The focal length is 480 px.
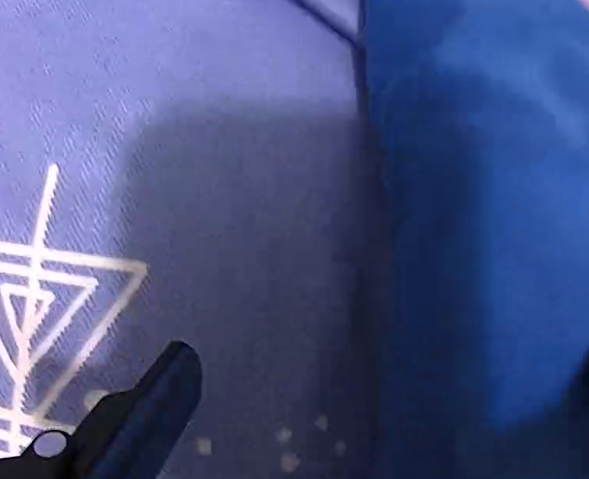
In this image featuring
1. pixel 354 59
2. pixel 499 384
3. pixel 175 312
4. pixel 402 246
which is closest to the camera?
pixel 499 384

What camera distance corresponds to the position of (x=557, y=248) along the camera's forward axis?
0.328 feet

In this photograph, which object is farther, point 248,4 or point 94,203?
point 248,4

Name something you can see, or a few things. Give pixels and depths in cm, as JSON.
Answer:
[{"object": "purple patterned bedsheet", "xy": [80, 64], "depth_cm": 16.2}]

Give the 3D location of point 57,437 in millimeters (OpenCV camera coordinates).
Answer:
(-51, 41, 85)

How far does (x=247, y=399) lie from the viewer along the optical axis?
0.464 ft

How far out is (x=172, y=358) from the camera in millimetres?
112

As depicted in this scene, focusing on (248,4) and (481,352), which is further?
(248,4)

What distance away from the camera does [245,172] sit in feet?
0.528

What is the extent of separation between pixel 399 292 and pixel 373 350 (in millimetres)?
43

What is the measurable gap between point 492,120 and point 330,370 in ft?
0.292

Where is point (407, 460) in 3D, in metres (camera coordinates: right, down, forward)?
(0.024, 0.053, 0.102)

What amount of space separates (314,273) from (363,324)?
2.3cm

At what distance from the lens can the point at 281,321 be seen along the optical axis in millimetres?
150

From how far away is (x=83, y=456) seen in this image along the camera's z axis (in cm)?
8.2

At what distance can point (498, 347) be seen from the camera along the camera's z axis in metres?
0.096

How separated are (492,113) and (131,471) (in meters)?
0.117

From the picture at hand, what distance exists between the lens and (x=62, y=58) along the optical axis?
0.162 meters
